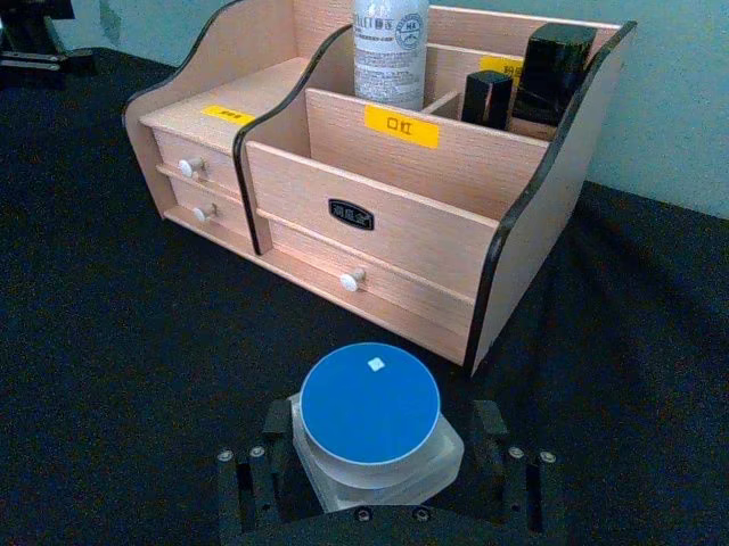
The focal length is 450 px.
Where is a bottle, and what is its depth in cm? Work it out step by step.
Pixel: (391, 27)
Opposite edges: (354, 52), (425, 55)
Size in the image = √((425 − 354)² + (55 − 52)²) = 71 px
Physical size ≈ 4.2 cm
Distance = focal length × physical size / size in the image = 450 × 4.2 / 71 = 26.6 cm
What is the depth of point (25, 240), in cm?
35.1
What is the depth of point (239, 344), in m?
0.265
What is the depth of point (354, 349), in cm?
18.0
